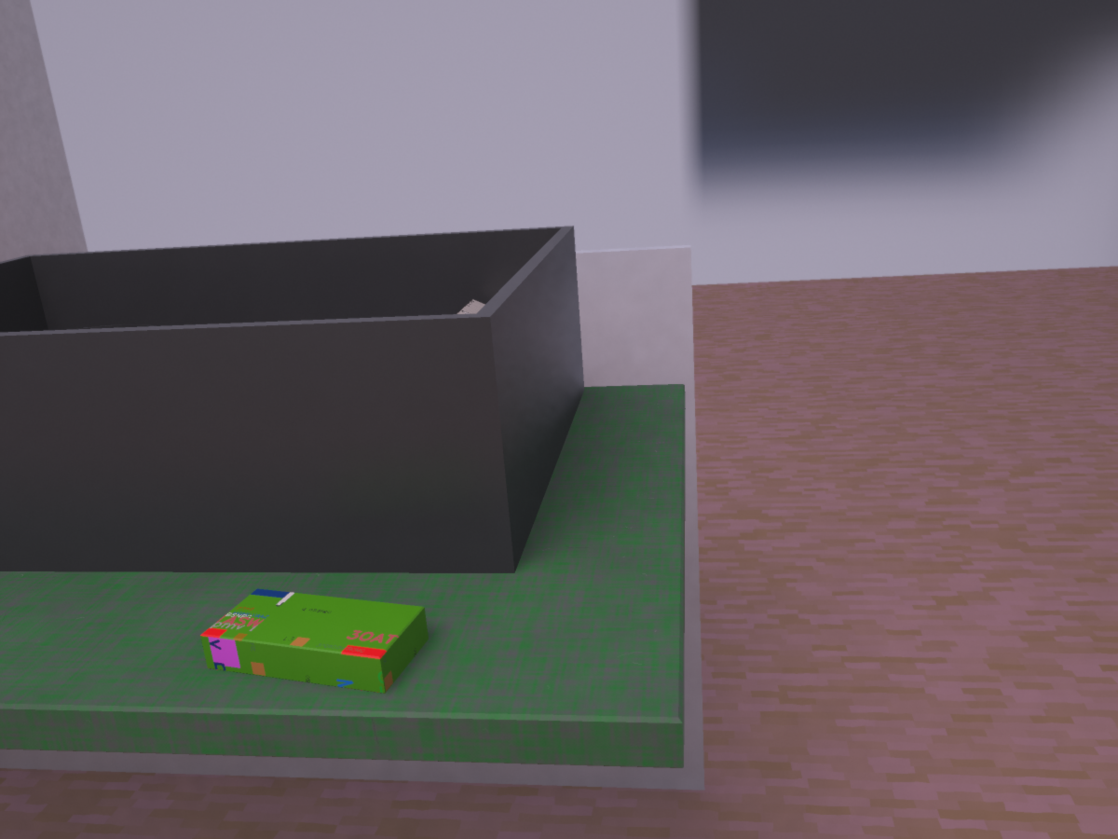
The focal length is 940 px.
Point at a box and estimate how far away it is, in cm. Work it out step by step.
Location: (317, 639)
Edges: (208, 628), (418, 651)
Apparent size = √((418 − 208)² + (651 − 628)²) = 211 px
Actual size ≈ 11.8 cm
Depth = focal length × actual size ÷ apparent size = 940 × 11.8 ÷ 211 = 52.6 cm
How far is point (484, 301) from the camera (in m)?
0.95
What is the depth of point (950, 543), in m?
2.12
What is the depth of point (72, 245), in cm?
538.6
